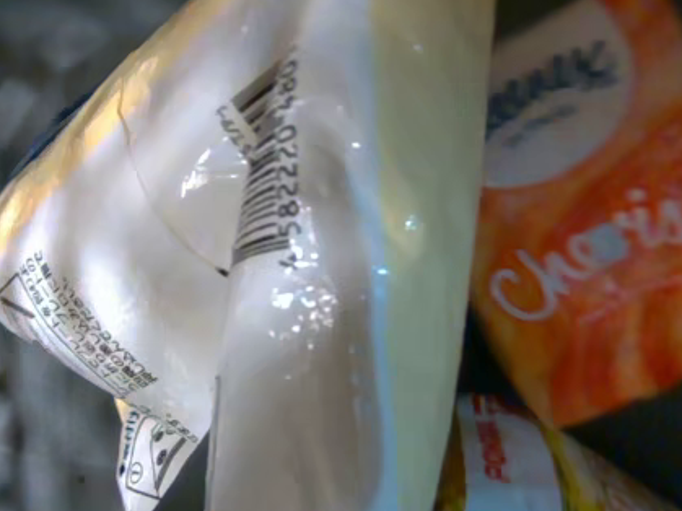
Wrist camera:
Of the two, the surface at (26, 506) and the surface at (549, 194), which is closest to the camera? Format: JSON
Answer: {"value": "surface at (549, 194)"}
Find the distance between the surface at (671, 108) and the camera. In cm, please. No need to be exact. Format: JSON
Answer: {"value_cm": 10}
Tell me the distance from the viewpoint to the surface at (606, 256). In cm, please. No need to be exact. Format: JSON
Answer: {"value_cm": 10}
